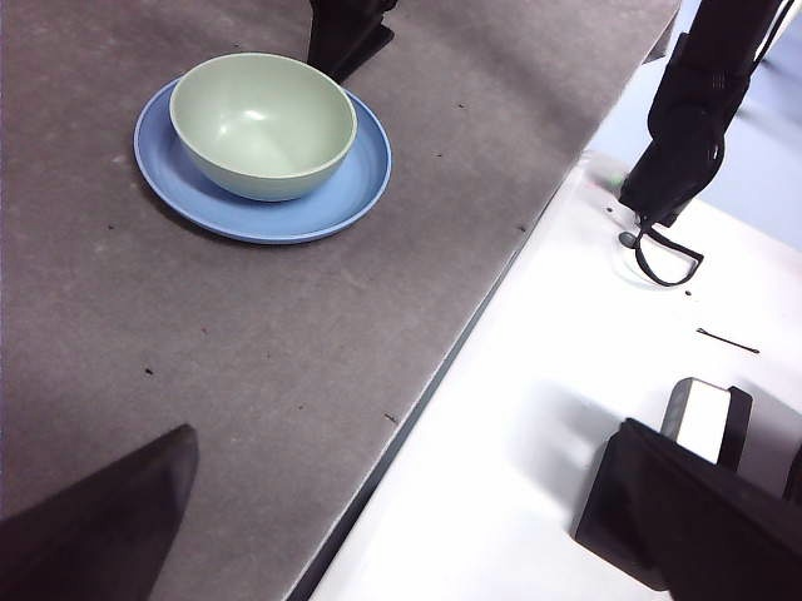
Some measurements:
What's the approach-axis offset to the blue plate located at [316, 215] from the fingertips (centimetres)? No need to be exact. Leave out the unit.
35
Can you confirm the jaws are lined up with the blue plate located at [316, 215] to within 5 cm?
Nope.
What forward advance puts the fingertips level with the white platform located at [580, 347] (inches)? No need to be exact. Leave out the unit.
12
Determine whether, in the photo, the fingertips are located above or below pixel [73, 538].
Above.
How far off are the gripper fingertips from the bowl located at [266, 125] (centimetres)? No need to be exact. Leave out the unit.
42
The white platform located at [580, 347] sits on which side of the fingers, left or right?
right
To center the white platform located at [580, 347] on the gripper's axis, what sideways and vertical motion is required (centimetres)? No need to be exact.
right: 13, down: 12
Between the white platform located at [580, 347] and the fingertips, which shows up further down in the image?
The fingertips.
